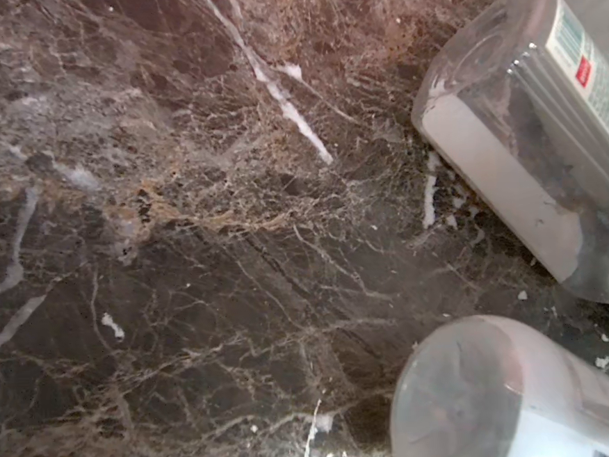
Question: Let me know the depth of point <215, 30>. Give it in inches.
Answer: 7.9 in

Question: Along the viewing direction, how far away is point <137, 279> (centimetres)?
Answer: 16.4 cm

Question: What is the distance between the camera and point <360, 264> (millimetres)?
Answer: 201 mm

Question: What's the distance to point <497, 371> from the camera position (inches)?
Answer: 5.2 in

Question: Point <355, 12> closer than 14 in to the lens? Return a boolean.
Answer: true

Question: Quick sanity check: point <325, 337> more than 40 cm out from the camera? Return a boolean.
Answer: false

